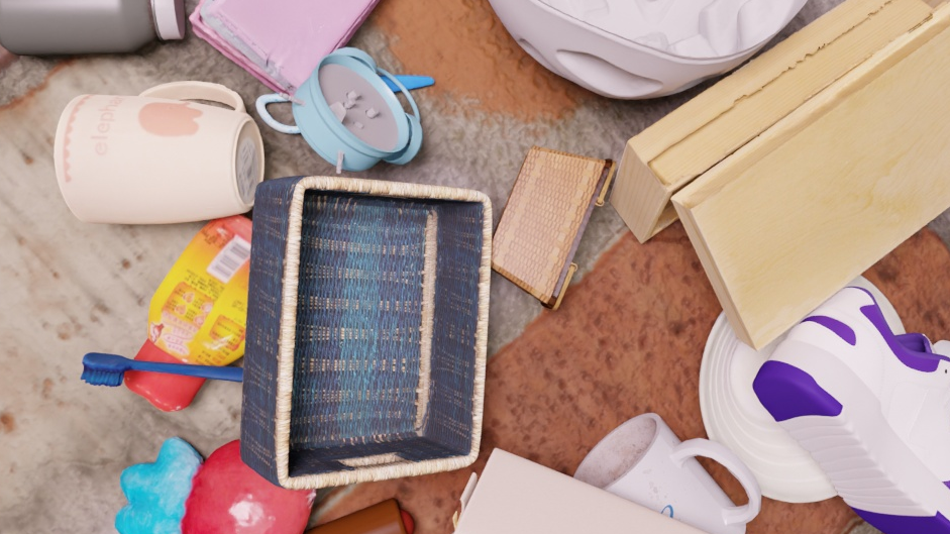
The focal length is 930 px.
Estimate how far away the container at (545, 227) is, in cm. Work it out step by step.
Edge pixels: (600, 158), (542, 304)
Actual size ~ 11.3 cm
Apparent size = sqrt((600 - 542)**2 + (304 - 158)**2) = 157 px
Distance = focal length * actual size / apparent size = 930 * 11.3 / 157 = 66.9 cm
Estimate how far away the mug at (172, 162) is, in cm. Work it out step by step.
Edge pixels: (53, 153), (264, 153)
Actual size ~ 13.6 cm
Apparent size = 264 - 53 = 211 px
Distance = focal length * actual size / apparent size = 930 * 13.6 / 211 = 59.9 cm
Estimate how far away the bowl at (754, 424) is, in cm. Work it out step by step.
Edge pixels: (860, 276), (764, 496)
Actual size ~ 18.1 cm
Apparent size = sqrt((860 - 764)**2 + (496 - 276)**2) = 240 px
Distance = focal length * actual size / apparent size = 930 * 18.1 / 240 = 70.1 cm
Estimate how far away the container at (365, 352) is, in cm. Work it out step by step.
Edge pixels: (357, 178), (357, 483)
Actual size ~ 20.0 cm
Apparent size = 483 - 178 = 305 px
Distance = focal length * actual size / apparent size = 930 * 20.0 / 305 = 61.0 cm
